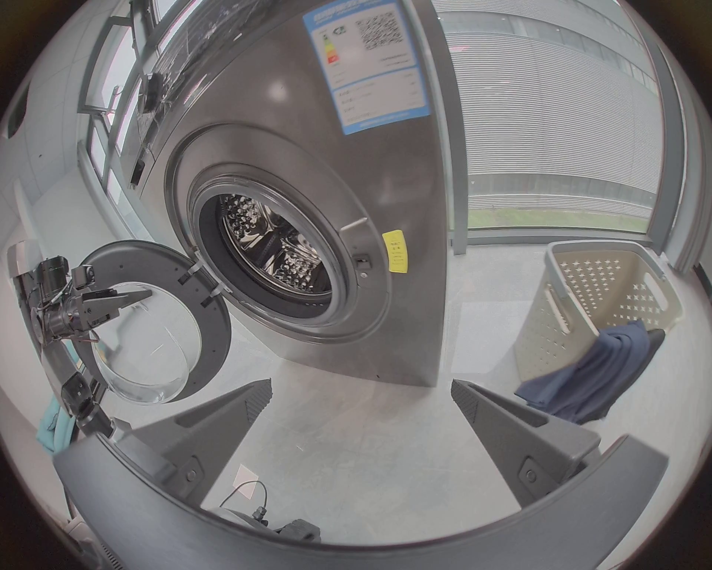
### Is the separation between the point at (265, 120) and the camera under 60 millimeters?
No

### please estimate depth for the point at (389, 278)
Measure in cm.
23

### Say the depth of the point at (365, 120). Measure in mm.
119

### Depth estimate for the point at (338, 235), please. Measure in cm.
22

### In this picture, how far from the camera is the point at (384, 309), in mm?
285

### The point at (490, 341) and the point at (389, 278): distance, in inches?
21

